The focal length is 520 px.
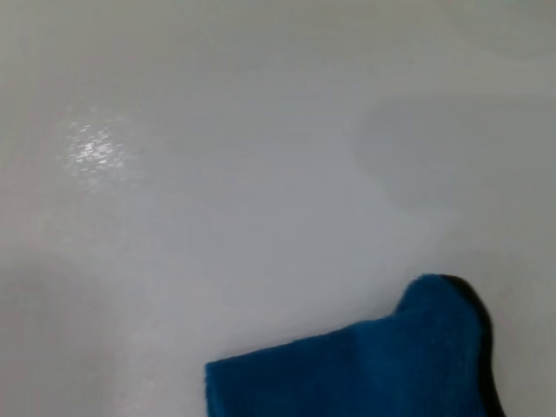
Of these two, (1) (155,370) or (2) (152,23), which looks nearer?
(1) (155,370)

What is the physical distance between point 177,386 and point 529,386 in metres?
0.138

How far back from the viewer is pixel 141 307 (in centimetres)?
22.5

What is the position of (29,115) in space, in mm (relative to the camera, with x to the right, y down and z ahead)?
(-129, -48, 269)

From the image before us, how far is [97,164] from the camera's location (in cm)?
25.6

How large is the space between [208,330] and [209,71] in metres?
0.138

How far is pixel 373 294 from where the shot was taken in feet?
0.738

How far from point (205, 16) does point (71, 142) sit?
0.339ft

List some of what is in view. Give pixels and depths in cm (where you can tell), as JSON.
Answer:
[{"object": "blue rag", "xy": [381, 368]}, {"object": "table", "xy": [216, 218], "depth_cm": 24.2}]

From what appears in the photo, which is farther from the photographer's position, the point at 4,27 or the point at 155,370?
the point at 4,27

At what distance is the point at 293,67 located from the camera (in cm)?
28.0

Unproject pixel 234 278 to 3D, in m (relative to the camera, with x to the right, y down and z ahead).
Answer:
(-0.021, 0.030, 0.230)

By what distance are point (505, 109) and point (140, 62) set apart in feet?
0.625

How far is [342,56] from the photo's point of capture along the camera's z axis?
0.282 m

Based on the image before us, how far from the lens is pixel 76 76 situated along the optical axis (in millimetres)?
280

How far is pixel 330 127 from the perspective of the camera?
0.263 metres

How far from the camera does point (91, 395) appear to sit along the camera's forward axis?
21.0 cm
